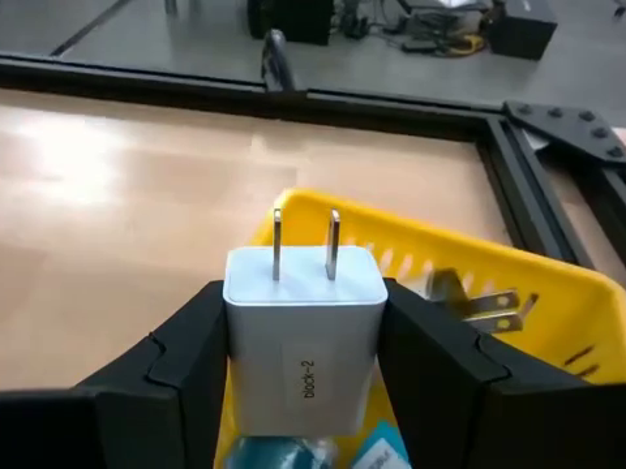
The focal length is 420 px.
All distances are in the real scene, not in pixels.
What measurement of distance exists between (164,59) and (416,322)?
2.45 meters

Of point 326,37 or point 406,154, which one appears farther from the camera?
point 326,37

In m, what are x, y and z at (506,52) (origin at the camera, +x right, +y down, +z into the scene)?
(1.180, -1.118, 2.709)

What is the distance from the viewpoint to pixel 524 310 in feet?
0.48

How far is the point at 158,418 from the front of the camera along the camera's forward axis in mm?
52

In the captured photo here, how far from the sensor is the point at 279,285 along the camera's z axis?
94 millimetres

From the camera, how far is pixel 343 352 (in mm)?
98

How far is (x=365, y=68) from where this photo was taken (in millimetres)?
2391

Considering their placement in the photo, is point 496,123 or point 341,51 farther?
point 341,51

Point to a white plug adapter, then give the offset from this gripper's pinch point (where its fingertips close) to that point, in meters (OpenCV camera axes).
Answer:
[304, 331], offset (-0.001, 0.004, -0.016)

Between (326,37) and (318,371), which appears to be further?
(326,37)

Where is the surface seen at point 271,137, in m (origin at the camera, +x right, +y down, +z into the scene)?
(-0.028, -0.064, 0.276)

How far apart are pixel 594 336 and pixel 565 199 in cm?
15.0

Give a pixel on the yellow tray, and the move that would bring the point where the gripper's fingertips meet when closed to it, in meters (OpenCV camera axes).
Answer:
(586, 306), offset (0.086, 0.005, 0.031)

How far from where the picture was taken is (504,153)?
0.26m

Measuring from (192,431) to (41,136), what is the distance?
255mm

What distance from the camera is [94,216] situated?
0.687 feet

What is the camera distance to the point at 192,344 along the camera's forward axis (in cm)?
7.1

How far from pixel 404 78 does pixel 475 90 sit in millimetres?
376
